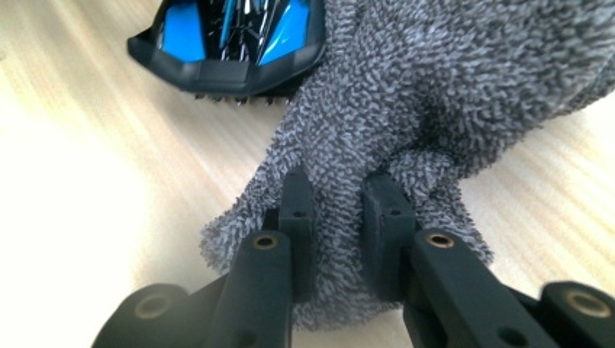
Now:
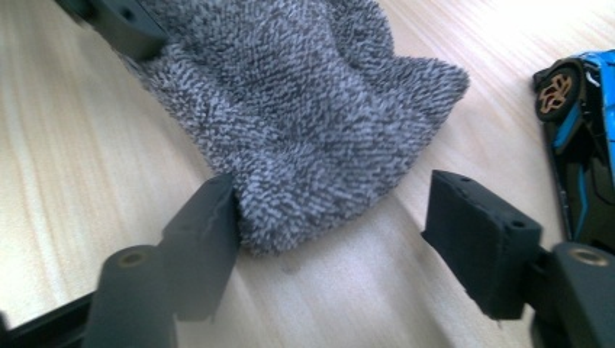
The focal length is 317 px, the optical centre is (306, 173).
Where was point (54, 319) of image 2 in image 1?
on the gripper
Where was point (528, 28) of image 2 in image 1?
out of view
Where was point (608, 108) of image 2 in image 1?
out of view
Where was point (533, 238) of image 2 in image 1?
on the gripper
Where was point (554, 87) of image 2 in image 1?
out of view
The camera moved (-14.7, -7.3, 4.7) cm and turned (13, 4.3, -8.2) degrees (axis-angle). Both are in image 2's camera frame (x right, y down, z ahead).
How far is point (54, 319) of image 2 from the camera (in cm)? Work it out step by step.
Same point in image 1: it moves with the camera, so can't triangulate
Depth by eye ≈ 5.5 cm
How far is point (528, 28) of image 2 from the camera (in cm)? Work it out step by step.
Same point in image 1: out of view, so can't triangulate
Depth by eye ≈ 17.1 cm
